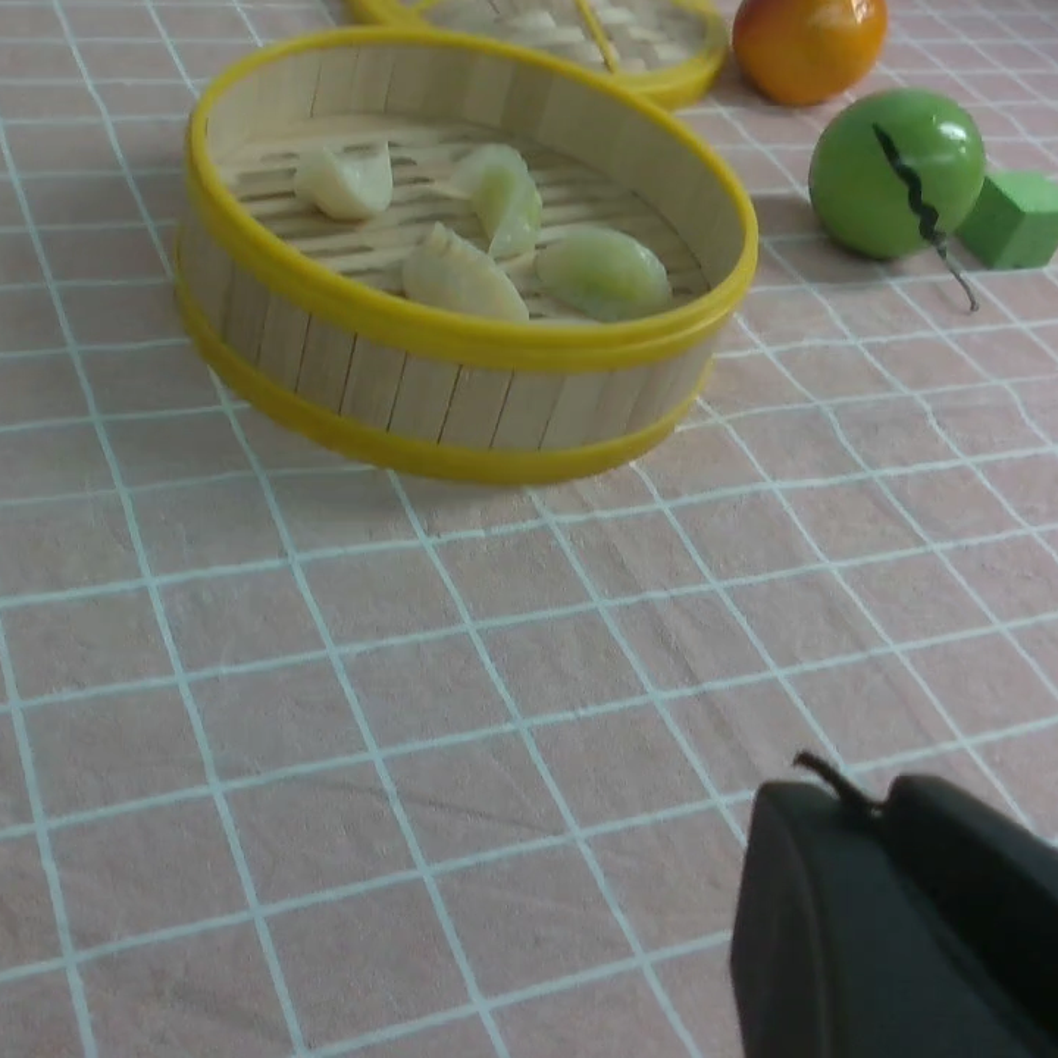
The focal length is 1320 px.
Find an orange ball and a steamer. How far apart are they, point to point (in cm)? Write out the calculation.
Orange ball: pixel (808, 46), depth ~ 73.8 cm
Steamer: pixel (453, 344), depth ~ 44.5 cm
Difference in the image plane ~ 30.4 cm
Depth difference = 73.8 - 44.5 = 29.3 cm
Distance = sqrt(difference in the image plane**2 + depth difference**2) = sqrt(30.4**2 + 29.3**2) = 42.2 cm
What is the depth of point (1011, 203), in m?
0.661
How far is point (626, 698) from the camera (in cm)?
43.0
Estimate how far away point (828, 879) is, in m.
0.098
